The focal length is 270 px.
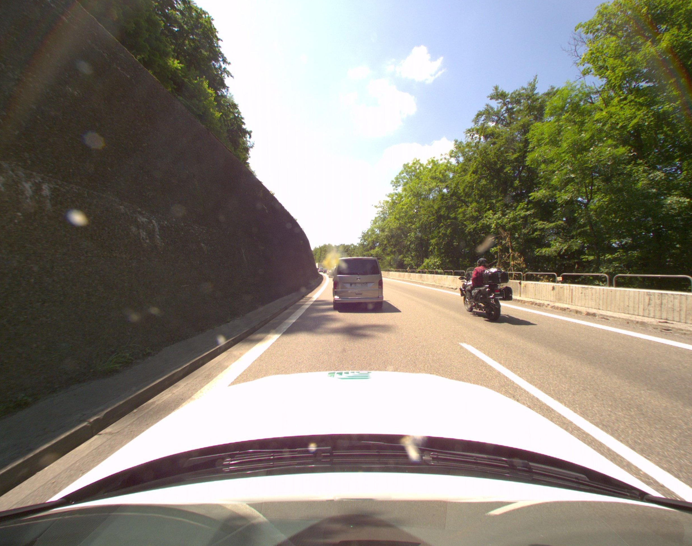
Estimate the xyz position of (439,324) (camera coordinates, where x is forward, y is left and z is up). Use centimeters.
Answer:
(745, -253, -137)

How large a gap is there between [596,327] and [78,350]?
32.8 ft

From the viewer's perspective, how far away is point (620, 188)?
12.2m

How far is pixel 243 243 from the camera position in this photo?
10.3m

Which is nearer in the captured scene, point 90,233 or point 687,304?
point 90,233

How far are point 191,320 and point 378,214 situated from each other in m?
65.7

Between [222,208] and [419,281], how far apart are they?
69.5 feet

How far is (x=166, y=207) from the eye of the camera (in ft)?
20.1

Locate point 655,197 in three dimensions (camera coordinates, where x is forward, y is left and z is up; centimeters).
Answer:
(1118, -1270, 306)

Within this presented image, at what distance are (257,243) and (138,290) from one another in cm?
755

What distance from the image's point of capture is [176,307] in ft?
17.9

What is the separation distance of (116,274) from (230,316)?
348 centimetres

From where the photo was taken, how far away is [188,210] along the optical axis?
705cm

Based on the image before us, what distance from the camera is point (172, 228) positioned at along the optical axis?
6141 mm

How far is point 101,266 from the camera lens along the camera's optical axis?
4.10 m

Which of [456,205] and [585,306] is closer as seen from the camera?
[585,306]

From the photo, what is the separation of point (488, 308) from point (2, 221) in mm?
9558

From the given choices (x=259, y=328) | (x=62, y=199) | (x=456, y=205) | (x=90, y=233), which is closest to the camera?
(x=62, y=199)

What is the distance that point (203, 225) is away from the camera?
24.8 ft

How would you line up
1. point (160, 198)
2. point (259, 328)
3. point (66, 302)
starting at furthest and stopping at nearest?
point (259, 328) > point (160, 198) > point (66, 302)

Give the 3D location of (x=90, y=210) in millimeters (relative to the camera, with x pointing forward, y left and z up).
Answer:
(4237, 3978, 954)

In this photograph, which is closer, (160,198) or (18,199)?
(18,199)

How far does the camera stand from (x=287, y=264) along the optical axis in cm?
1707
